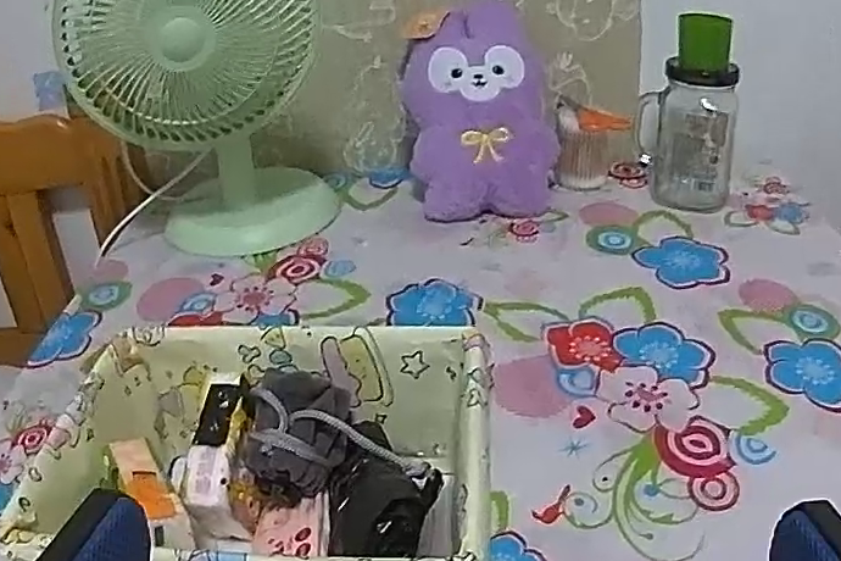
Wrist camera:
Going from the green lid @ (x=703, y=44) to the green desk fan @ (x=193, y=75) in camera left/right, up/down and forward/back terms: 43 cm left, 6 cm down and 10 cm back.
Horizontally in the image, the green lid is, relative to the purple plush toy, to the right.
